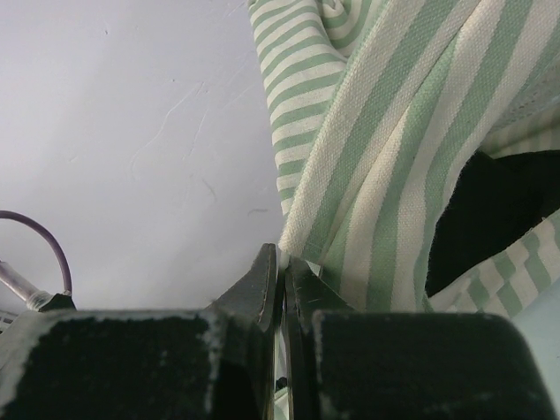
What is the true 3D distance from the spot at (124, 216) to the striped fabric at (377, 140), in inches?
about 22.0 in
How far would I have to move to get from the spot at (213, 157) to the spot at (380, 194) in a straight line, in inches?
about 19.0 in
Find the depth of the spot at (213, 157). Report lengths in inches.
about 22.6 in
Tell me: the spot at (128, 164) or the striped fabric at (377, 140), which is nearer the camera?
the striped fabric at (377, 140)
